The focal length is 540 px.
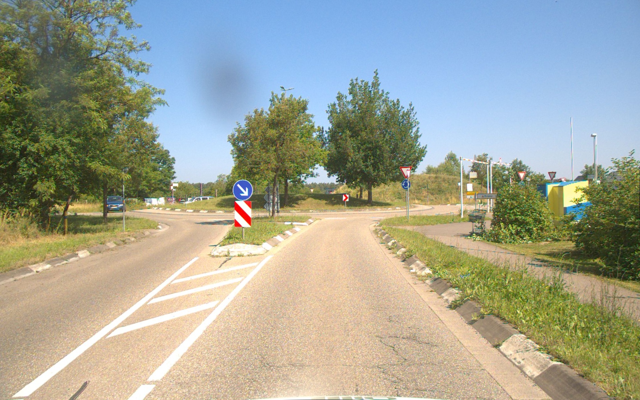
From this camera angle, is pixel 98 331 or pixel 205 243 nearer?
pixel 98 331

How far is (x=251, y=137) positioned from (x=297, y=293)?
68.5 feet

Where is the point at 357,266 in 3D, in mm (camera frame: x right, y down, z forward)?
(716, 1461, 11910)

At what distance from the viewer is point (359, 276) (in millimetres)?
10514

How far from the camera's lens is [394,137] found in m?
49.5

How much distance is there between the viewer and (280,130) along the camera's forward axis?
29457 mm

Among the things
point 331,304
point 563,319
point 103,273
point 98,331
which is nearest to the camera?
point 563,319

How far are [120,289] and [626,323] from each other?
7.55 m

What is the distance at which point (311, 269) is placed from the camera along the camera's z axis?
11.4m

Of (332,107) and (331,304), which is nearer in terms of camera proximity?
(331,304)

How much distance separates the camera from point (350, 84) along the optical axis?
51.3 m

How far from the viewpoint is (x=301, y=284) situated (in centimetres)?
943

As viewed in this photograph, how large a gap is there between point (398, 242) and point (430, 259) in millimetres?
4667

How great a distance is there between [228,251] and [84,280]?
413cm

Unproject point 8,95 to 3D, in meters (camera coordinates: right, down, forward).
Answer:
(-11.16, -3.40, 18.96)

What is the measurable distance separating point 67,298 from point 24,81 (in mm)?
15540

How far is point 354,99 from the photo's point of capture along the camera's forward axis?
50076mm

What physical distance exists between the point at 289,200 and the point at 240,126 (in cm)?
1884

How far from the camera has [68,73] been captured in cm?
2138

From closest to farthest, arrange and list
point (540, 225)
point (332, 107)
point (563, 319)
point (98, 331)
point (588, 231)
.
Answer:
1. point (563, 319)
2. point (98, 331)
3. point (588, 231)
4. point (540, 225)
5. point (332, 107)

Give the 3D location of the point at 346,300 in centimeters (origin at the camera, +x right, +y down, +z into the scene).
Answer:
(32, 146, 794)

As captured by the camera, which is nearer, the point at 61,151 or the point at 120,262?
the point at 120,262

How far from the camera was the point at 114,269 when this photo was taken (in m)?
12.1
